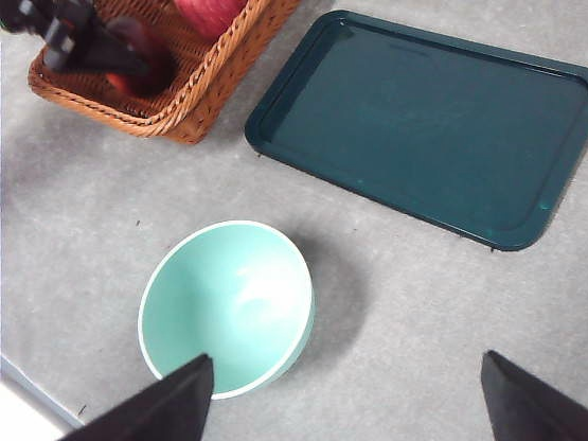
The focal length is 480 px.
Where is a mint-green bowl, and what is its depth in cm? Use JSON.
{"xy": [229, 296], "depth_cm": 37.8}
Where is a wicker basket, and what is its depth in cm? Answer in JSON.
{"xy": [182, 113], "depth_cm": 38.6}
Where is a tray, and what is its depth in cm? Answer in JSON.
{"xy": [460, 133], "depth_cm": 38.2}
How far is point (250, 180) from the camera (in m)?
0.42
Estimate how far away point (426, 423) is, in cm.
30.9
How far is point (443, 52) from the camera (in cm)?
41.8
